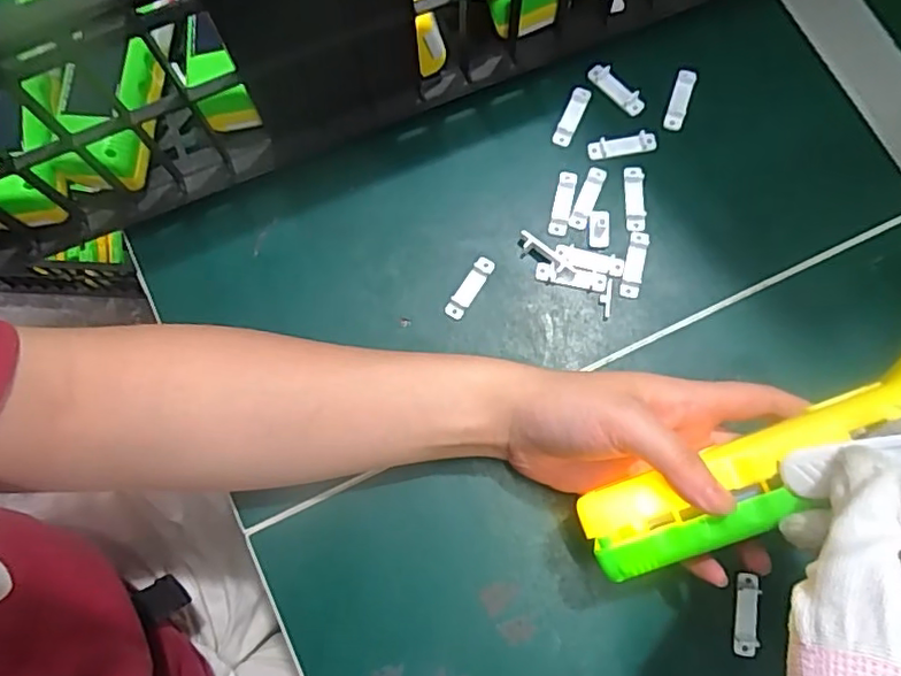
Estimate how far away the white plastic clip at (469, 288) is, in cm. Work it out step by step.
Endpoints: (489, 258), (449, 317)
Actual size ≈ 3.8 cm
Size in the image = √((489 - 449)² + (317 - 258)²) = 71 px
Focal length ≈ 640 px
Depth = focal length · actual size / size in the image = 640 · 3.8 / 71 = 34.3 cm
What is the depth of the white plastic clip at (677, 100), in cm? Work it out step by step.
Endpoints: (689, 69), (670, 132)
Actual size ≈ 3.6 cm
Size in the image = √((689 - 670)² + (132 - 69)²) = 66 px
Depth = focal length · actual size / size in the image = 640 · 3.6 / 66 = 34.9 cm
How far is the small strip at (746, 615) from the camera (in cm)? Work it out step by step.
Endpoints: (747, 573), (745, 658)
Actual size ≈ 4.0 cm
Size in the image = √((747 - 745)² + (658 - 573)²) = 85 px
Depth = focal length · actual size / size in the image = 640 · 4.0 / 85 = 30.1 cm
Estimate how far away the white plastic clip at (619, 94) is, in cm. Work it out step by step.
Endpoints: (591, 68), (642, 112)
Actual size ≈ 3.8 cm
Size in the image = √((642 - 591)² + (112 - 68)²) = 67 px
Depth = focal length · actual size / size in the image = 640 · 3.8 / 67 = 36.3 cm
